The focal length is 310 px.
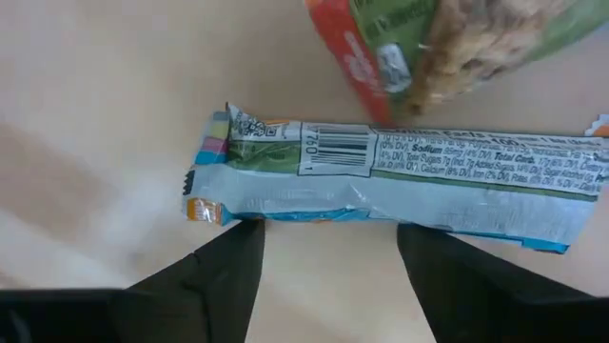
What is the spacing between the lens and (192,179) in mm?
87

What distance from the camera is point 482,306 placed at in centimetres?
6.5

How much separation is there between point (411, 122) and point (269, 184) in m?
0.043

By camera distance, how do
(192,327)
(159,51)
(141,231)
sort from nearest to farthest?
(192,327), (159,51), (141,231)

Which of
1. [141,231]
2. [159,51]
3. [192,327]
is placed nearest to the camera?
[192,327]

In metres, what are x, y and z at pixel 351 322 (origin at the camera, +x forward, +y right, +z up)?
(0.121, 0.018, -0.059)

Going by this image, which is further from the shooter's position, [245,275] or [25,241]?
[25,241]

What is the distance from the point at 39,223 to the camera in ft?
0.334

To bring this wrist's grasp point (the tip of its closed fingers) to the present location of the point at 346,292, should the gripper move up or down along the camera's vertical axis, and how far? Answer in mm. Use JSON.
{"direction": "down", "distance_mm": 26}

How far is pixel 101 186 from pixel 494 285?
0.109 meters

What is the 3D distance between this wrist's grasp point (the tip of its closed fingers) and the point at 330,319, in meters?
0.041

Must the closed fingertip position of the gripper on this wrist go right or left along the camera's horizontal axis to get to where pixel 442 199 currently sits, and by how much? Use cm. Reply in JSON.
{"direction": "right", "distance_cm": 2.8}

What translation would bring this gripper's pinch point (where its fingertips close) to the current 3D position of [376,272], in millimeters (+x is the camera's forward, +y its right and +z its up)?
(1, 14, -17)

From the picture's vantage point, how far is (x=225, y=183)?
88 millimetres

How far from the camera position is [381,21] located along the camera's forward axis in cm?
7.3

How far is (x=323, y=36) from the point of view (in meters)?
0.076

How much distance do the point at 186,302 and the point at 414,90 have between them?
71mm

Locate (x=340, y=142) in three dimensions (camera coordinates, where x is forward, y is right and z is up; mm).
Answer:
(84, 9, 8)

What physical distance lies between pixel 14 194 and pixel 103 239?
29 mm

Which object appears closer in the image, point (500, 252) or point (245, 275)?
point (245, 275)

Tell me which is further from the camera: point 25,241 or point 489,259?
point 25,241

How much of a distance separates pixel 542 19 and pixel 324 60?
0.172 ft

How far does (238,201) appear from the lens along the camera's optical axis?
89 millimetres

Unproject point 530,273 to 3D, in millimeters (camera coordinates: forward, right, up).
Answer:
(65, 48, -22)

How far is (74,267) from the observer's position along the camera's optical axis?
110mm

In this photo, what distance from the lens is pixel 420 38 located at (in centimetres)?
7.5

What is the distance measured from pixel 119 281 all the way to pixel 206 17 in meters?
0.098
